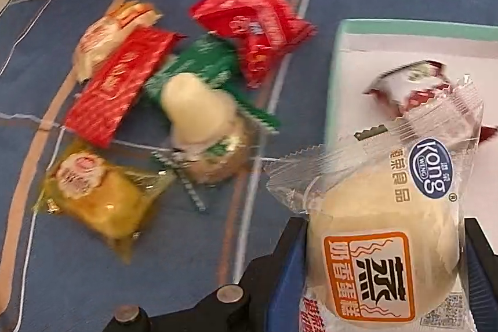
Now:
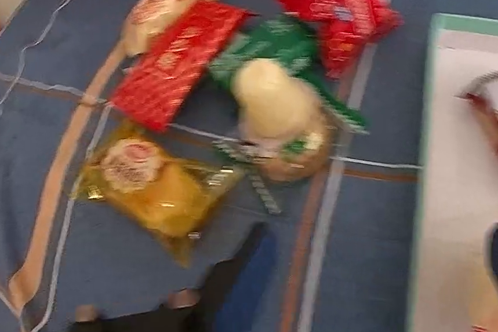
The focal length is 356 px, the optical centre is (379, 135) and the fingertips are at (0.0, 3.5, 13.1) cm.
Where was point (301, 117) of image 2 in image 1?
[220, 123]
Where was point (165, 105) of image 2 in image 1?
[109, 122]
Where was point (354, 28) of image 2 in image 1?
[268, 41]
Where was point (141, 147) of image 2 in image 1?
[88, 159]
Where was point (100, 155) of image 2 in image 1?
[54, 169]
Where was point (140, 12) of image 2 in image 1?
[86, 41]
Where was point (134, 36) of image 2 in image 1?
[82, 63]
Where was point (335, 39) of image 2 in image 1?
[252, 51]
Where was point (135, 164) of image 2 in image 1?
[83, 173]
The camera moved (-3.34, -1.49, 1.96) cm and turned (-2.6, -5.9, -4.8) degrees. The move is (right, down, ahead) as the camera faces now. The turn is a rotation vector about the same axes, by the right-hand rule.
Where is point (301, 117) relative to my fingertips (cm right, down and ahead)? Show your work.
In image 1: (220, 123)
Lens distortion: too large to triangulate
Depth by eye ≈ 19.6 cm
Right of the camera = (x − centre x) × depth ÷ focal length = (301 − 379) × 19.6 ÷ 356 = -4.3 cm
Down from the camera = (y − centre y) × depth ÷ focal length = (117 − 135) × 19.6 ÷ 356 = -1.0 cm
From the fingertips = (right, down, depth) − fingertips = (-4.3, -1.0, 19.6) − (0.0, 3.5, 13.1) = (-4.3, -4.5, 6.5) cm
If I closed now, would that point be between the fingertips? no
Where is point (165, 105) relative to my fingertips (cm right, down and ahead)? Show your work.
In image 1: (109, 122)
Lens distortion: too large to triangulate
Depth by eye ≈ 20.5 cm
Right of the camera ≈ -14.2 cm
Down from the camera ≈ -2.0 cm
From the fingertips = (right, down, depth) − fingertips = (-14.2, -2.0, 20.5) − (0.0, 3.5, 13.1) = (-14.2, -5.5, 7.4) cm
If I closed now, would that point be between the fingertips? no
